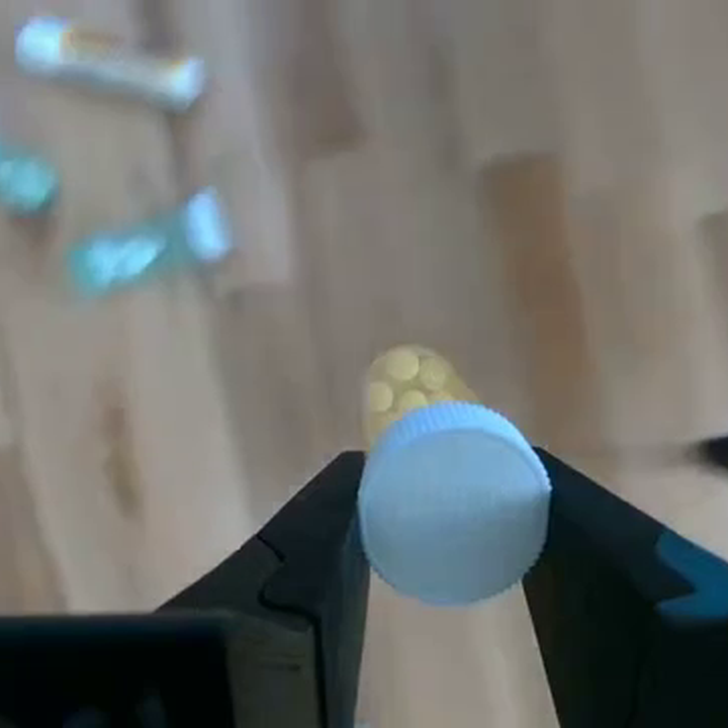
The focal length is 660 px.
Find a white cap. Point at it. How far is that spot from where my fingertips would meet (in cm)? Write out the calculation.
Where the fingertips would meet: at (446, 476), depth ~ 10.9 cm
White cap: at (453, 502), depth ~ 8.5 cm
Forward = object depth - fingertip depth = 8.5 - 10.9 = -2.4 cm
Right of the fingertips ~ -0.1 cm
Down from the fingertips ~ -0.1 cm
Total distance = sqrt(forward**2 + right**2 + down**2) = sqrt((-2.4)**2 + (-0.1)**2 + (-0.1)**2) = 2.4 cm
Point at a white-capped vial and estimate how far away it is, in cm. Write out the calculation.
Position in the image: (61, 51)
Opposite edges: (19, 38), (202, 88)
Size in pixels = sqrt((202 - 19)**2 + (88 - 38)**2) = 190 px
Physical size ~ 7.8 cm
Depth = focal length * physical size / size in pixels = 660 * 7.8 / 190 = 27.1 cm
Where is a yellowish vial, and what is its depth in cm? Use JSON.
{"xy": [431, 387], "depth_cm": 14.2}
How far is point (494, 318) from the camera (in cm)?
29.3
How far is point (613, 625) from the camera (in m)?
0.067
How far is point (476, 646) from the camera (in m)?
0.296
